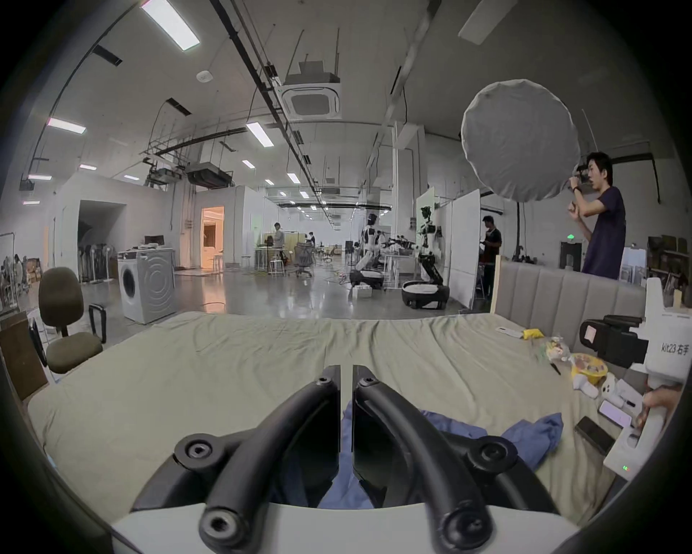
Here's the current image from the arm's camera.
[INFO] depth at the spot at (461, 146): 5.99 m
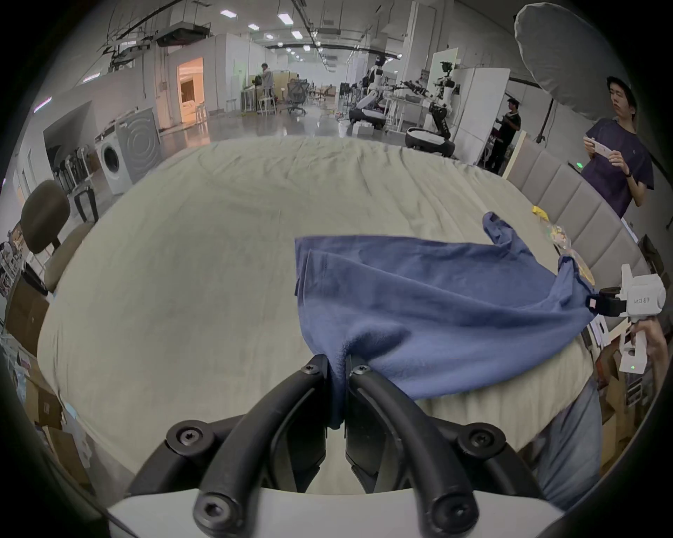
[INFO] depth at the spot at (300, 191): 0.43 m
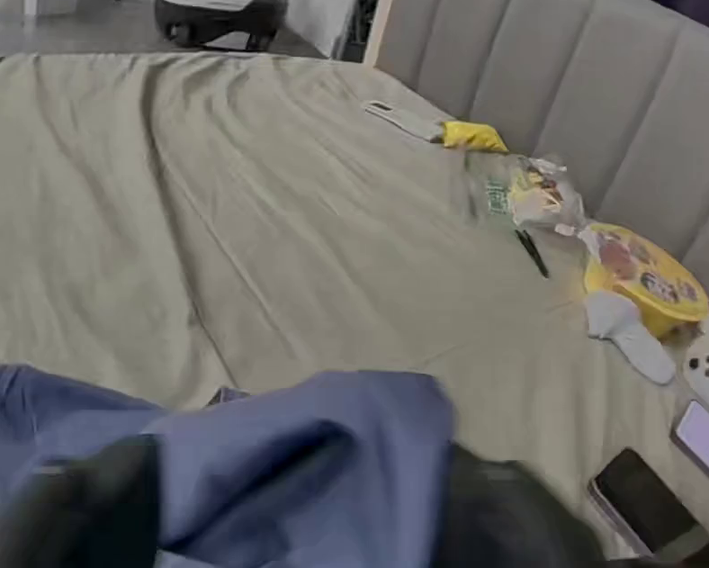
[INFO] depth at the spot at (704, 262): 0.64 m
